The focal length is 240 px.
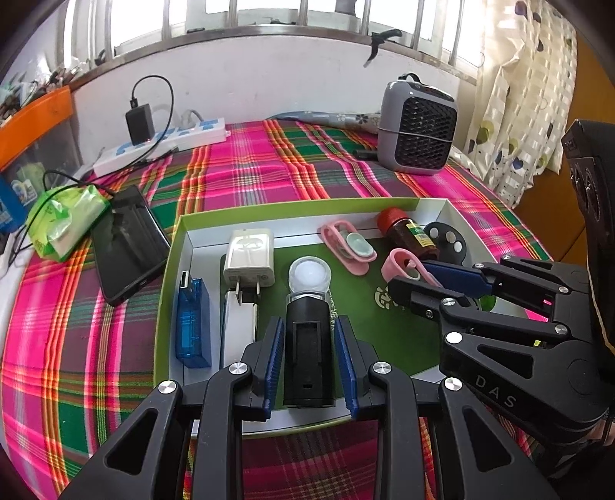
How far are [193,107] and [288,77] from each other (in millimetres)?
205

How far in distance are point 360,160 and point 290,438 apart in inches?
12.81

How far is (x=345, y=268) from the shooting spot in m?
0.18

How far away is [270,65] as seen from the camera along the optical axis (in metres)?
0.35

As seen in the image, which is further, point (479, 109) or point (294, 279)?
point (479, 109)

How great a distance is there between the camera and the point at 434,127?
0.788ft

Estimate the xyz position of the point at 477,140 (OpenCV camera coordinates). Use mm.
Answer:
(426, -303, 419)

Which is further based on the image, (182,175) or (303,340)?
(182,175)

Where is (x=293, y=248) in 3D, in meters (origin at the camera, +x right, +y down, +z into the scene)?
(-0.011, -0.010, 0.186)

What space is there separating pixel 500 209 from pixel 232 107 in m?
0.54

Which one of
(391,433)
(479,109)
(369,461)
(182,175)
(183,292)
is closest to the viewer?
(391,433)

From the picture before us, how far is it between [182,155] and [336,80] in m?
0.36

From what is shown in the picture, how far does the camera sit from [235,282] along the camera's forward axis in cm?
14.9

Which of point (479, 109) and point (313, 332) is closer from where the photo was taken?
point (313, 332)

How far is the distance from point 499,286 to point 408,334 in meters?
0.07

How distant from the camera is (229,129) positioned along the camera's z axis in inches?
15.00

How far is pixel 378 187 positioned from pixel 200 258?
21.1cm

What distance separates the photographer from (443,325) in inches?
3.65

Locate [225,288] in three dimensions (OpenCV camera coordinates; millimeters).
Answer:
(-57, 18, 158)

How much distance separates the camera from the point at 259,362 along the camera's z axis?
0.08m

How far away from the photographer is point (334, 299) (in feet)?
0.52

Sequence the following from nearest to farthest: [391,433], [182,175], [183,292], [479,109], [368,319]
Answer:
[391,433] < [183,292] < [368,319] < [182,175] < [479,109]

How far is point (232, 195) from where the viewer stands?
231 millimetres
